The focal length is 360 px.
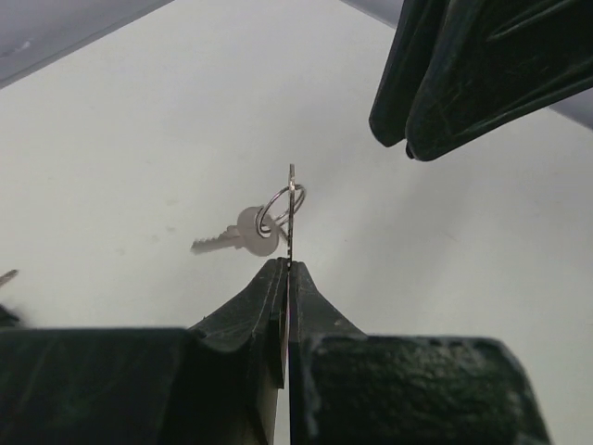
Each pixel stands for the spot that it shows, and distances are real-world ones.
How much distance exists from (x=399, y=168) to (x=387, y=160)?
0.054 ft

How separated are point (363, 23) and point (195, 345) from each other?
2.043 ft

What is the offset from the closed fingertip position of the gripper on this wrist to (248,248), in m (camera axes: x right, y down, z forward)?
(-0.044, 0.005, 0.192)

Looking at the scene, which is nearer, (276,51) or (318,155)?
(318,155)

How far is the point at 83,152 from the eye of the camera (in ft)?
1.20

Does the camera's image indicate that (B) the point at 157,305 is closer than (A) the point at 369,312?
Yes

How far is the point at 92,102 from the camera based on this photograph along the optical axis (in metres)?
0.40

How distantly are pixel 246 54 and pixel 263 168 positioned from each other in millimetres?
190

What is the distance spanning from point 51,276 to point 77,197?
0.260ft

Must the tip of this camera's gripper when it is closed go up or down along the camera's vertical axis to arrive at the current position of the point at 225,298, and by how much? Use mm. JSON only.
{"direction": "down", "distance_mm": 47}

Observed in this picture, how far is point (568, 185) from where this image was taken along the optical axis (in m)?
0.45

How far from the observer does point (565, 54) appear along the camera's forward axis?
0.10 meters

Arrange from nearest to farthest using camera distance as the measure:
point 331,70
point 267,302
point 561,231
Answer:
point 267,302
point 561,231
point 331,70

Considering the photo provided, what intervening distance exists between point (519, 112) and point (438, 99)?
0.082 ft

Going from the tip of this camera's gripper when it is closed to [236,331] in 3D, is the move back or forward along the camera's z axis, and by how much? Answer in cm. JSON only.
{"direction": "back", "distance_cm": 7.3}

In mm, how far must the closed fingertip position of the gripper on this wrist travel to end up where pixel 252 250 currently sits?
195

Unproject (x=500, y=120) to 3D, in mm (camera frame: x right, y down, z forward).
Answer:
(59, -31, 105)

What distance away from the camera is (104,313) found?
11.56 inches

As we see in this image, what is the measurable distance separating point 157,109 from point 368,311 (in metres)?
0.32

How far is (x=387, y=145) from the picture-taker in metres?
0.14

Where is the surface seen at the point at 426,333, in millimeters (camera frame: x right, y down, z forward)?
(114, 97, 326)

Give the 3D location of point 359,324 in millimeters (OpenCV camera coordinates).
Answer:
(52, 87, 321)

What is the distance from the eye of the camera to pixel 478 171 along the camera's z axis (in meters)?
0.44

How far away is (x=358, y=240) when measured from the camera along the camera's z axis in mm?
363

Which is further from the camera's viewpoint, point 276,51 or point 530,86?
point 276,51

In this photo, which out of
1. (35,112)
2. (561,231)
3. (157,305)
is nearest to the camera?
(157,305)

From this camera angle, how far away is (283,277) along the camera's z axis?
12.0 centimetres
